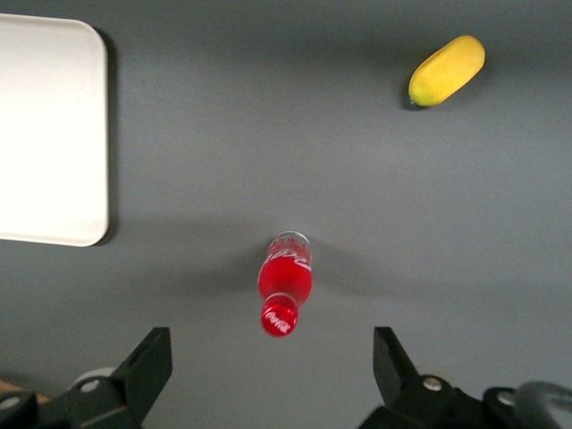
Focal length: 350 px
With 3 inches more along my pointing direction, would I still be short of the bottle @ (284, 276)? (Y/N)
Y.
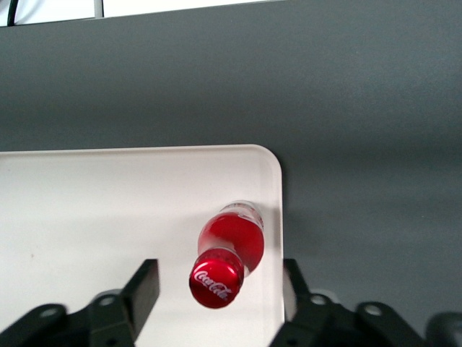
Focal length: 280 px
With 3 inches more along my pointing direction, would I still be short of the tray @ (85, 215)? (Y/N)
Y.
